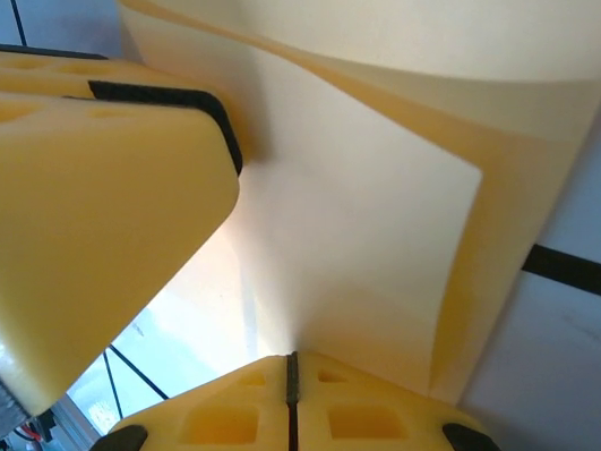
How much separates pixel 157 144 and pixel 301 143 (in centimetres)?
2.5

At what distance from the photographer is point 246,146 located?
0.272 ft

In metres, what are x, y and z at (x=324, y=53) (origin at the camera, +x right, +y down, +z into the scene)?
(0.003, -0.025, 0.064)

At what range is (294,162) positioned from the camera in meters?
0.076

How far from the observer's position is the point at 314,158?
0.239 ft

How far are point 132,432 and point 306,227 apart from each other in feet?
0.137

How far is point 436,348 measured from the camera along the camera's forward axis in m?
0.071

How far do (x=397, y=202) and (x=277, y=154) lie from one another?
0.079 ft

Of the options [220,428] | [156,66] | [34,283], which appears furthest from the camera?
[156,66]

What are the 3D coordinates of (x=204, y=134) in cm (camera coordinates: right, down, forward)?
(-1.3, -1.3, 6.1)

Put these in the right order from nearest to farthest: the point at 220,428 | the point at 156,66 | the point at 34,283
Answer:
1. the point at 34,283
2. the point at 220,428
3. the point at 156,66

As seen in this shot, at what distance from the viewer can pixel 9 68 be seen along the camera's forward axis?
7.5 centimetres

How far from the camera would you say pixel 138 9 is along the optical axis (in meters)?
0.090

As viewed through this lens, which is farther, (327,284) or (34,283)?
(327,284)

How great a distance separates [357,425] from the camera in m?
0.073

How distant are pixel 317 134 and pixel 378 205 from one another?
0.049 ft

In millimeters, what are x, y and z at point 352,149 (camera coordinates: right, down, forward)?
(8, -12, 67)

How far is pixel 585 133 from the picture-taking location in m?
0.047

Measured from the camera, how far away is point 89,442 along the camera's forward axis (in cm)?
29.0

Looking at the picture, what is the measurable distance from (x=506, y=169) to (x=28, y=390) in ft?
0.203

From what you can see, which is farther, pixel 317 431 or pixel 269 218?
pixel 269 218

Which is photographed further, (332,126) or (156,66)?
(156,66)
